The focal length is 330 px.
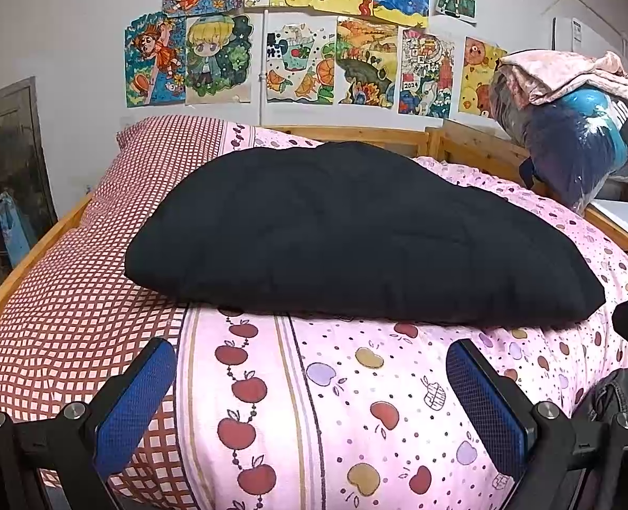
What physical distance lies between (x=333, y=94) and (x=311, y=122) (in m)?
0.143

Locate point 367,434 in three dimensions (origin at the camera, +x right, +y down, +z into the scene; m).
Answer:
(0.030, 0.102, 0.163)

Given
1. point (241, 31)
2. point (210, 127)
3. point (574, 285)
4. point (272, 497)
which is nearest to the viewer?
point (272, 497)

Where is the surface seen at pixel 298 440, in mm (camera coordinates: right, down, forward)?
(-8, 96, 150)

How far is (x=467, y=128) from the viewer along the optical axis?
110.4 centimetres

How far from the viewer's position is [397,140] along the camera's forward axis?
48.83 inches

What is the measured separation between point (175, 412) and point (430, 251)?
8.08 inches

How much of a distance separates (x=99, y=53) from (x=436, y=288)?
54.91 inches

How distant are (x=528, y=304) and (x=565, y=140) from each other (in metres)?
0.580

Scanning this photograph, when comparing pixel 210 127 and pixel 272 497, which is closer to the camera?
pixel 272 497

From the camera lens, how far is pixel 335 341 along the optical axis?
0.221m

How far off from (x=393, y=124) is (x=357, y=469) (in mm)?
1328

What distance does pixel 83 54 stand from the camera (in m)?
0.864

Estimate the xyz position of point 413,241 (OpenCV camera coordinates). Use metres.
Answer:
(0.075, -0.010, 0.237)

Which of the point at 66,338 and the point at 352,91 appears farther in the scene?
the point at 352,91

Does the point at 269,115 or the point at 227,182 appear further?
the point at 269,115

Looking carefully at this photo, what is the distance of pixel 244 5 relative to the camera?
0.909 meters

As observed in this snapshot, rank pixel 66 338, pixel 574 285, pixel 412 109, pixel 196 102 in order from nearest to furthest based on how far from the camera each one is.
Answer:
pixel 66 338 < pixel 574 285 < pixel 196 102 < pixel 412 109

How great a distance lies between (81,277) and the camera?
0.876ft

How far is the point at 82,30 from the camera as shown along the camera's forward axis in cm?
80.6

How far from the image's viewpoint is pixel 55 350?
191 mm

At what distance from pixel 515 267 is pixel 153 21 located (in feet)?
4.362

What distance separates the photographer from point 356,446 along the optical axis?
155 mm
